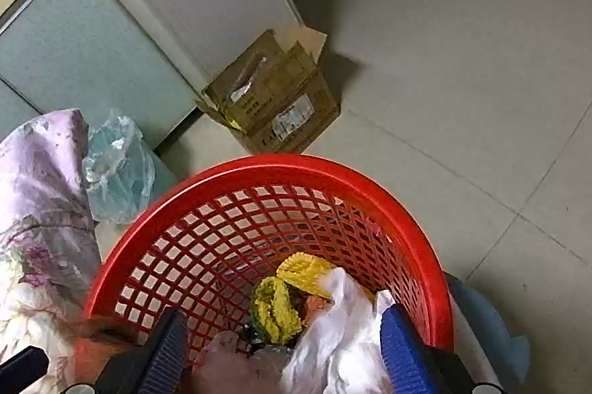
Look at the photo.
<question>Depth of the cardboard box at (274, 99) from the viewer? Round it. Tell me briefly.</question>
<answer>97 cm.</answer>
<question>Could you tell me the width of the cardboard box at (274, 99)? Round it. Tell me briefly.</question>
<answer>Looks like 29 cm.</answer>
